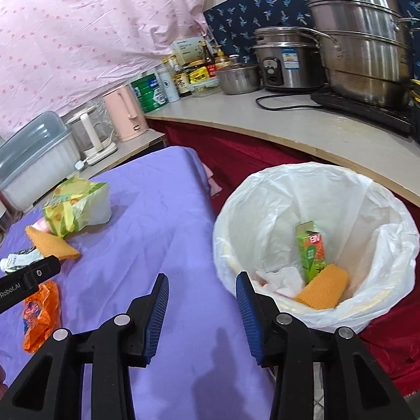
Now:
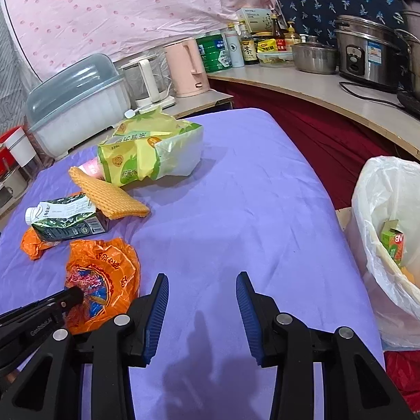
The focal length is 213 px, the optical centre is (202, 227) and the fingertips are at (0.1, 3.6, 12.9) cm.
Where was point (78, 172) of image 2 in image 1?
[31, 230]
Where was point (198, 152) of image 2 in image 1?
[108, 204]
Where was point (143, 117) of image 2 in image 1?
[70, 181]
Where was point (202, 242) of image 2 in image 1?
[108, 273]
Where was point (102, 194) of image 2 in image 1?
[46, 245]
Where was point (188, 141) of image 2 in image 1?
[95, 198]
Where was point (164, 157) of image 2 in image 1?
[78, 214]
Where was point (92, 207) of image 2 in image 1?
[41, 256]
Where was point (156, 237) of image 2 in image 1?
[82, 273]
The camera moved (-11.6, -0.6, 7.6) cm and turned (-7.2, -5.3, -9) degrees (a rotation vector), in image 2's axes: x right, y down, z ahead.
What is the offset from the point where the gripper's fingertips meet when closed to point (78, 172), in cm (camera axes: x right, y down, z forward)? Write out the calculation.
In image 1: (31, 230)
Lens distortion: too large to triangulate
Depth by eye ≈ 25.8 cm
Right of the camera ≈ -17.6 cm
Down from the camera ≈ -7.8 cm
From the fingertips = (right, down, depth) - fingertips = (-17.6, -7.8, 25.8) - (0.1, 3.6, 12.9) = (-17.7, -11.4, 12.9) cm
Between the fingers? no
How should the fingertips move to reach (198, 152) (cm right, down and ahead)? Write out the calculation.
In image 1: (108, 204)
Lens distortion: too large to triangulate
Depth by eye ≈ 27.6 cm
Right of the camera ≈ -0.4 cm
Down from the camera ≈ -10.2 cm
From the fingertips = (right, down, depth) - fingertips = (-0.4, -10.2, 27.6) - (0.1, 3.6, 12.9) = (-0.5, -13.8, 14.7) cm
Between the fingers? no
